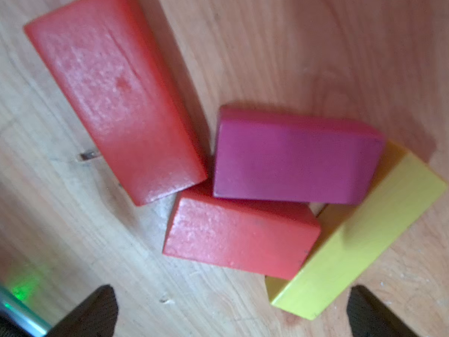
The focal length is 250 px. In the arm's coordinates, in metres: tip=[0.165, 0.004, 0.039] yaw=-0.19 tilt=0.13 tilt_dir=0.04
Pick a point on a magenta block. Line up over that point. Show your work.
Magenta block: at (290, 155)
Going straight down, the gripper lands at: (226, 267)
Gap right in the picture ≈ 0.023 m
Gap up in the picture ≈ 0.047 m
Picture right, in the arm's axes = (cos(yaw), sin(yaw)) = (cos(-0.19), sin(-0.19)) = (0.982, -0.189)
Picture up, in the arm's axes = (-sin(yaw), cos(yaw)) = (0.189, 0.982)
Move = gap right * picture right + gap up * picture up = 0.023 * (0.982, -0.189) + 0.047 * (0.189, 0.982) = (0.031, 0.042) m
Target = tip + move = (0.165, 0.004) + (0.031, 0.042) = (0.196, 0.046) m
Distance to move = sqrt(0.031^2 + 0.042^2) = 0.052 m
Lined up before the move (within 0.02 m)? 0.052 >= 0.02, so no
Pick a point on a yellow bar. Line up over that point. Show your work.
Yellow bar: at (362, 242)
Going straight down, the gripper lands at: (226, 267)
Gap right in the picture ≈ 0.060 m
Gap up in the picture ≈ 0.006 m
Picture right, in the arm's axes = (cos(yaw), sin(yaw)) = (cos(-0.19), sin(-0.19)) = (0.982, -0.189)
Picture up, in the arm's axes = (-sin(yaw), cos(yaw)) = (0.189, 0.982)
Move = gap right * picture right + gap up * picture up = 0.060 * (0.982, -0.189) + 0.006 * (0.189, 0.982) = (0.060, -0.005) m
Target = tip + move = (0.165, 0.004) + (0.060, -0.005) = (0.225, -0.001) m
Distance to move = sqrt(0.060^2 + (-0.005)^2) = 0.060 m
Lined up before the move (within 0.02 m)? 0.060 >= 0.02, so no
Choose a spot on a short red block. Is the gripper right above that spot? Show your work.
Short red block: at (240, 242)
Going straight down, the gripper lands at: (226, 267)
Gap right in the picture ≈ 0.006 m
Gap up in the picture ≈ 0.012 m
Picture right, in the arm's axes = (cos(yaw), sin(yaw)) = (cos(-0.19), sin(-0.19)) = (0.982, -0.189)
Picture up, in the arm's axes = (-sin(yaw), cos(yaw)) = (0.189, 0.982)
Move = gap right * picture right + gap up * picture up = 0.006 * (0.982, -0.189) + 0.012 * (0.189, 0.982) = (0.008, 0.011) m
Target = tip + move = (0.165, 0.004) + (0.008, 0.011) = (0.173, 0.015) m
Distance to move = sqrt(0.008^2 + 0.011^2) = 0.014 m
Lined up (within 0.02 m)? 0.014 < 0.02, so yes
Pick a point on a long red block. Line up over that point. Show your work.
Long red block: at (116, 94)
Going straight down, the gripper lands at: (226, 267)
Gap right in the picture ≈ -0.033 m
Gap up in the picture ≈ 0.069 m
Picture right, in the arm's axes = (cos(yaw), sin(yaw)) = (cos(-0.19), sin(-0.19)) = (0.982, -0.189)
Picture up, in the arm's axes = (-sin(yaw), cos(yaw)) = (0.189, 0.982)
Move = gap right * picture right + gap up * picture up = -0.033 * (0.982, -0.189) + 0.069 * (0.189, 0.982) = (-0.019, 0.074) m
Target = tip + move = (0.165, 0.004) + (-0.019, 0.074) = (0.146, 0.078) m
Distance to move = sqrt((-0.019)^2 + 0.074^2) = 0.076 m
Lined up before the move (within 0.02 m)? 0.076 >= 0.02, so no
